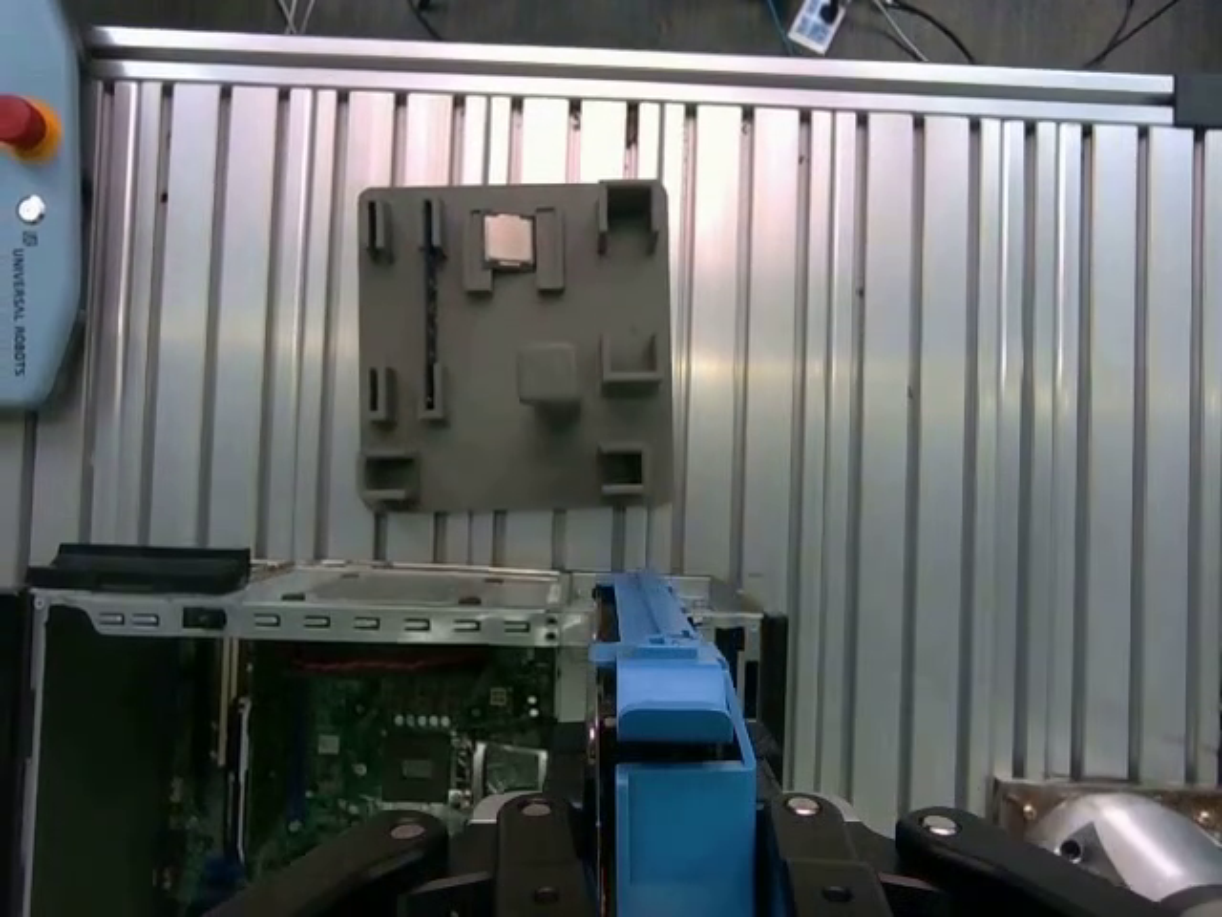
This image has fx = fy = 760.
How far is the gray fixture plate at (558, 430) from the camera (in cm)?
50.9
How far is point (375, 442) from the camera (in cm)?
50.2
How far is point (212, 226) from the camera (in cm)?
51.4
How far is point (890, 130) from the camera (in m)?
0.525
